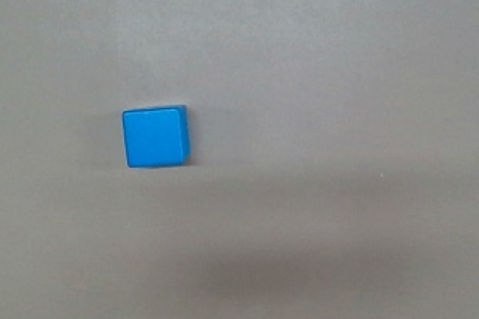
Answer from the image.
Is the blue block at column 156, row 132 small enough across to fit a 2 cm opening? (Y/N)
N
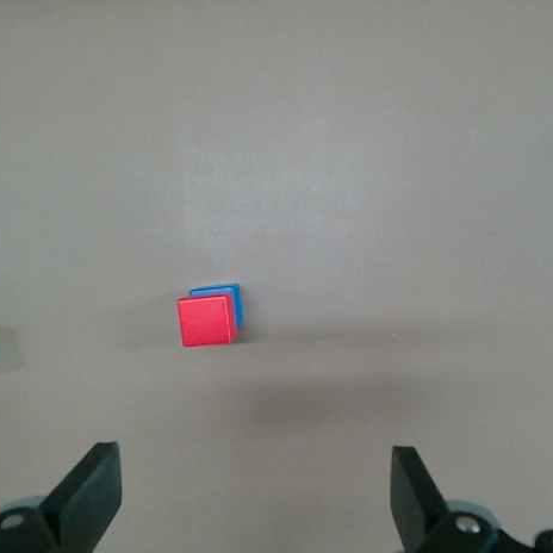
Is the red block at column 206, row 316 small enough across to fit a 10 cm opening? (Y/N)
Y
